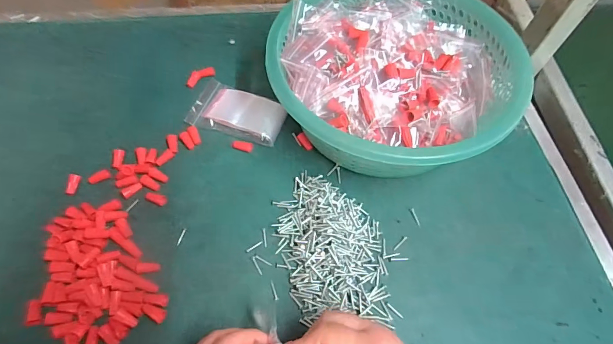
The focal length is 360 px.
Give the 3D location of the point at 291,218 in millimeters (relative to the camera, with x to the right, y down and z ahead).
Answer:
(-17, 50, 392)

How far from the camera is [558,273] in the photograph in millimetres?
380

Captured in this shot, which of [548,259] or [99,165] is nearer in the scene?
[548,259]

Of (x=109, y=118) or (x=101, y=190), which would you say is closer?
(x=101, y=190)

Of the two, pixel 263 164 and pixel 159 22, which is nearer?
pixel 263 164

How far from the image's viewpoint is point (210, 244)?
38.1 cm

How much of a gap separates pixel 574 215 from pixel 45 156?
0.621 m

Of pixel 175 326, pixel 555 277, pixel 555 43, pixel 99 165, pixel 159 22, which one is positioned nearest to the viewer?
pixel 175 326

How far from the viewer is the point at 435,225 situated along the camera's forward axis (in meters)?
0.398

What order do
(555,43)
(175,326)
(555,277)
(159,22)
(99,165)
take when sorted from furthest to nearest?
1. (159,22)
2. (555,43)
3. (99,165)
4. (555,277)
5. (175,326)

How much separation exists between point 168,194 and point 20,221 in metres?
0.158

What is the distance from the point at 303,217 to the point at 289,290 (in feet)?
0.252

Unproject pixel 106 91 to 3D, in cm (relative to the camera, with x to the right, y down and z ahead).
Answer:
(-26.3, -10.6, 46.8)

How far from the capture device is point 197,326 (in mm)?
343

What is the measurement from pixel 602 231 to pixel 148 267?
0.491 metres

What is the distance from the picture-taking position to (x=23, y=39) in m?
0.525

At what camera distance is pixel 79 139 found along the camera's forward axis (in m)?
0.436

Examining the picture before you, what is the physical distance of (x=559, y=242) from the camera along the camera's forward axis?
396mm

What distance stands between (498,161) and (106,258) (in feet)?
1.485

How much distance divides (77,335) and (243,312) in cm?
14.9

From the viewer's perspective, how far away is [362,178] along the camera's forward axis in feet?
1.394

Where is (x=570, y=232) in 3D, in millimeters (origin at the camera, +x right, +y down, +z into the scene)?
(290, 67, 401)

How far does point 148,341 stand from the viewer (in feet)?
1.094
